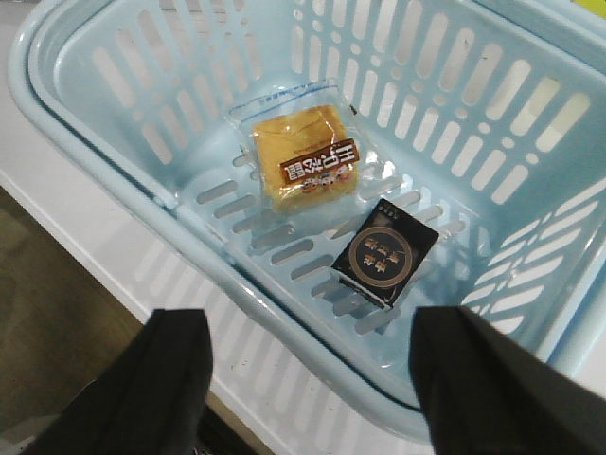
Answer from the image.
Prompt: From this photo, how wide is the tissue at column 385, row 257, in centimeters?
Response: 5.3 centimeters

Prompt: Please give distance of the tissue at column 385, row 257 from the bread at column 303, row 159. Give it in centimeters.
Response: 10.0 centimeters

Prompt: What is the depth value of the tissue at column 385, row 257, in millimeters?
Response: 359 millimeters

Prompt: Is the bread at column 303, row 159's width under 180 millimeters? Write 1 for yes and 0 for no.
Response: 1

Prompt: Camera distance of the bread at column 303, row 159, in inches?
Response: 14.5 inches

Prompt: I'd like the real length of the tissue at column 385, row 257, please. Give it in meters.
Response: 0.074 meters

